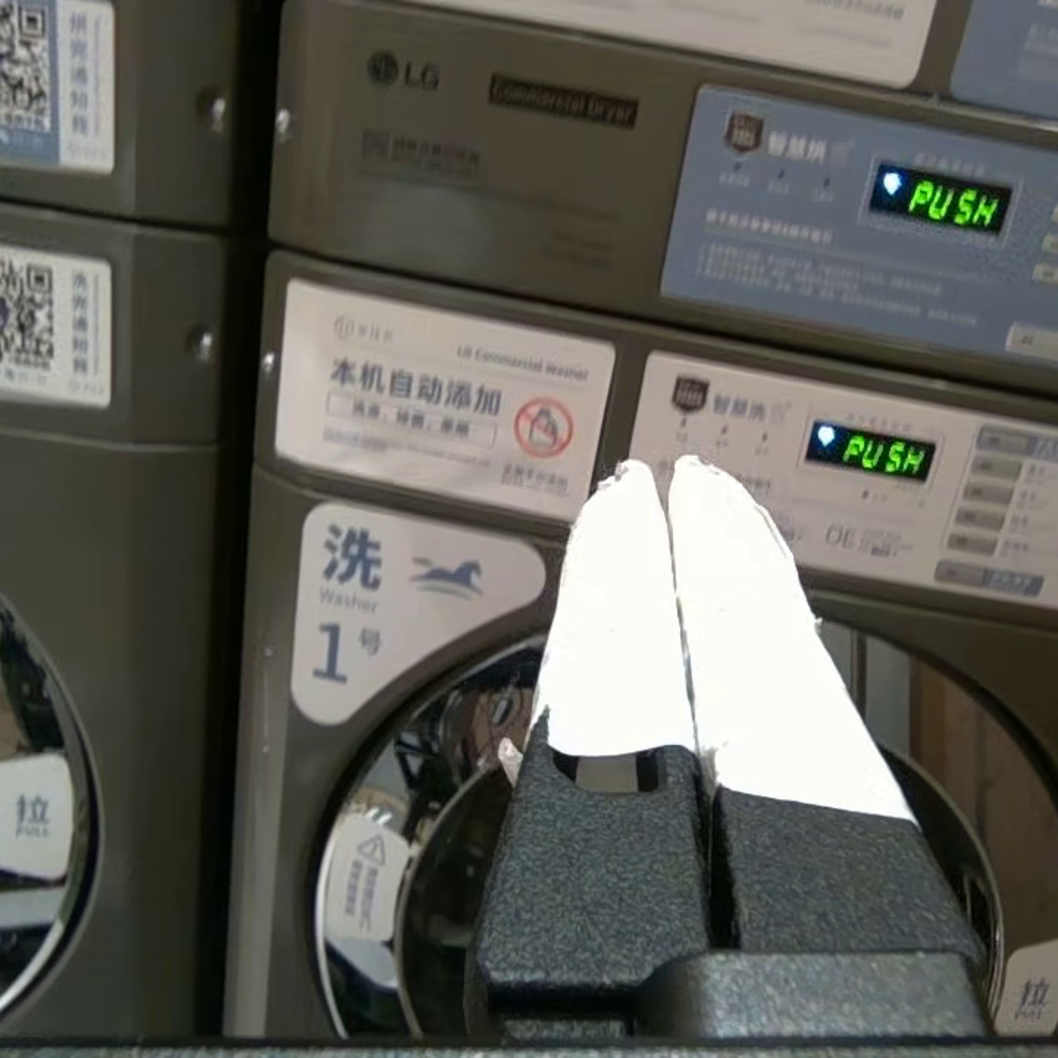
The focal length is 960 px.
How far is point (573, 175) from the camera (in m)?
0.50
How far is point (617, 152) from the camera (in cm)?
49.1
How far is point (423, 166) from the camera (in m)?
0.51
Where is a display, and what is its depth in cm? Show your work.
Pixel: (879, 453)
Endpoints: (808, 440), (932, 462)
Apparent span = sqrt((932 - 808)^2 + (462 - 440)^2) = 126 px
Physical span ≈ 7.1 cm
Depth = focal length * physical span / apparent span = 960 * 7.1 / 126 = 54.1 cm
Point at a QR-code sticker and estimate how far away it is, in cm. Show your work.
Pixel: (24, 299)
Endpoints: (12, 392), (32, 251)
Apparent span = sqrt((32 - 12)^2 + (392 - 251)^2) = 142 px
Physical span ≈ 8.5 cm
Depth = focal length * physical span / apparent span = 960 * 8.5 / 142 = 57.5 cm
